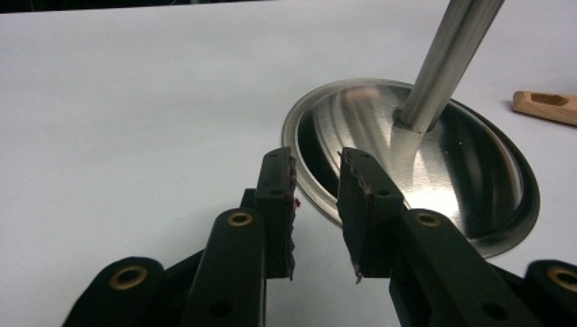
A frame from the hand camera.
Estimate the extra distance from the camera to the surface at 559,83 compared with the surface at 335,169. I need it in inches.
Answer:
3.7 in
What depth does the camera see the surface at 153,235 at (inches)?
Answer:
4.9 in
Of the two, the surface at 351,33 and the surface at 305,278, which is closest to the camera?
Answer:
The surface at 305,278
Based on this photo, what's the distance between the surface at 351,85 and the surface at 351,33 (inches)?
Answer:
4.1 in
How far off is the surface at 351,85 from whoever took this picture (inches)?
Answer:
8.2 in
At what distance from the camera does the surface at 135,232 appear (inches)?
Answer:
4.9 in
